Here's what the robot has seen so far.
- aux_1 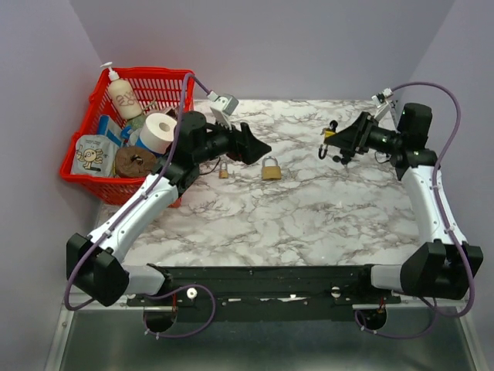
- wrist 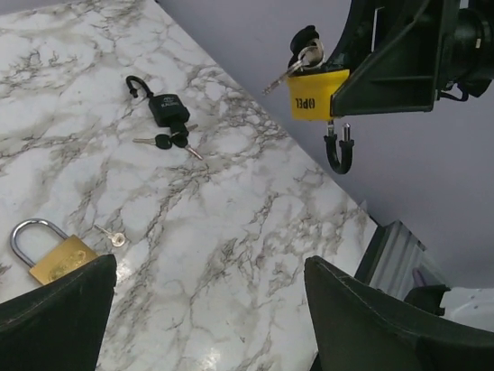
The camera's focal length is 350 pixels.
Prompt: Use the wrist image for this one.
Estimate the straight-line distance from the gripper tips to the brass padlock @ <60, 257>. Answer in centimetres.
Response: 31.2 centimeters

